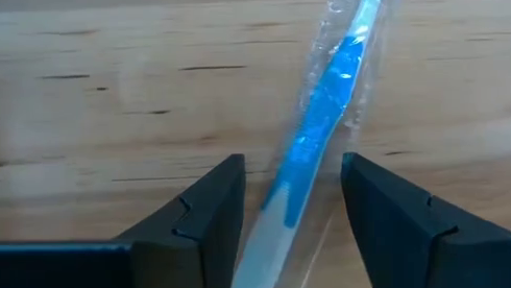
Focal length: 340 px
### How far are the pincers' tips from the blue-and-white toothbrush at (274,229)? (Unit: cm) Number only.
2.3

